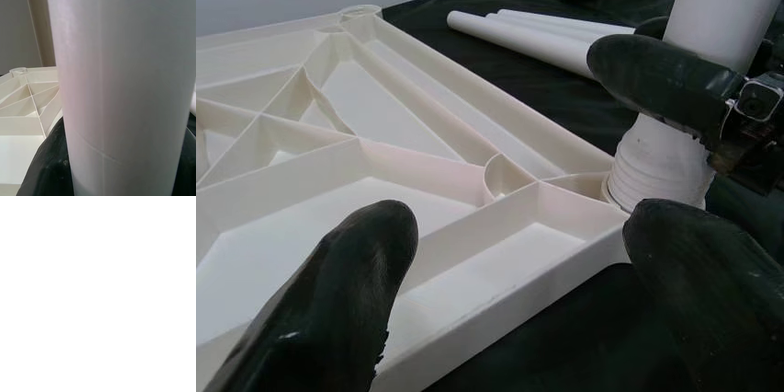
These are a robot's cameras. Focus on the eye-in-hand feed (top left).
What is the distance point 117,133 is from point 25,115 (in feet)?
0.854

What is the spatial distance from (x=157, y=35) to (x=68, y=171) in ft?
0.173

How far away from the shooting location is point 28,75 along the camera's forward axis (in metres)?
0.442

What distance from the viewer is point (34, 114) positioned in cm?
27.8

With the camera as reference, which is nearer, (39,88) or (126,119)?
(126,119)

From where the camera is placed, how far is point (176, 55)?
4.4 cm

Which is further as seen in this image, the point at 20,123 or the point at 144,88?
the point at 20,123

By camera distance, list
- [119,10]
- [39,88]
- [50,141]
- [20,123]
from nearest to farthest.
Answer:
[119,10] < [50,141] < [20,123] < [39,88]

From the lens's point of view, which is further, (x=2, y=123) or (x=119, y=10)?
(x=2, y=123)

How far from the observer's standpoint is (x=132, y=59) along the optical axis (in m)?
0.043

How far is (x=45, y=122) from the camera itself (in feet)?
0.794

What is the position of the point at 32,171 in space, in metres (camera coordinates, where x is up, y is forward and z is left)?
(-0.025, 0.057, 0.022)

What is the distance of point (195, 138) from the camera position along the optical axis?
70 millimetres

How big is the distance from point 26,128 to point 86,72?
8.41 inches

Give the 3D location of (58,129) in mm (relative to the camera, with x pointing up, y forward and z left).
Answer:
(-13, 69, 16)

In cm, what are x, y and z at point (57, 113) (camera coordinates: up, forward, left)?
(-2.6, 28.5, 6.9)

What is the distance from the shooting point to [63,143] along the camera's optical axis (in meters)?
0.064

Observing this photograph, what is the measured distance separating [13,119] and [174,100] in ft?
0.783

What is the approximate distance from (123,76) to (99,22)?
15 millimetres

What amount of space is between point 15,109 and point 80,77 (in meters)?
0.267

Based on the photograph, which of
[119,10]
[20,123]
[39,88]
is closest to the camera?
[119,10]

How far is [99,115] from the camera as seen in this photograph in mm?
50

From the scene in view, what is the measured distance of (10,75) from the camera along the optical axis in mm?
451
